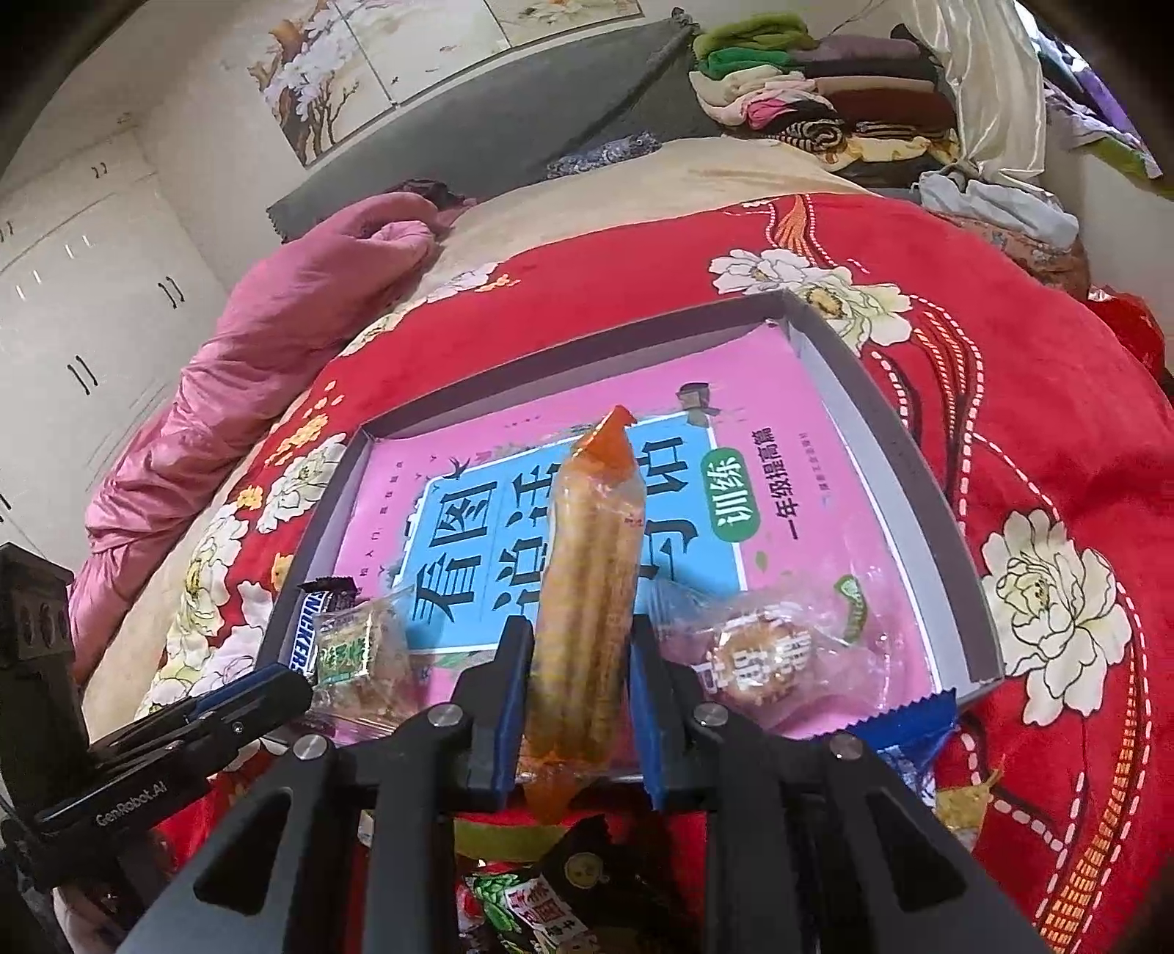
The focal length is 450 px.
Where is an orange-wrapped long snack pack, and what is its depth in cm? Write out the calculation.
Position in the image: (588, 588)
Endpoints: (538, 609), (631, 620)
Size in the image = √((631 − 538)² + (620 − 609)²) = 94 px
Real size ≈ 2.2 cm
Depth = focal length × real size ÷ size in the image = 450 × 2.2 ÷ 94 = 10.5 cm
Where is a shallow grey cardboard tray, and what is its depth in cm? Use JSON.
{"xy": [910, 470], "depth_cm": 12.9}
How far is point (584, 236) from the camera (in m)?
0.50
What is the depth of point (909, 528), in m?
0.13
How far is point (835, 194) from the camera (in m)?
0.38
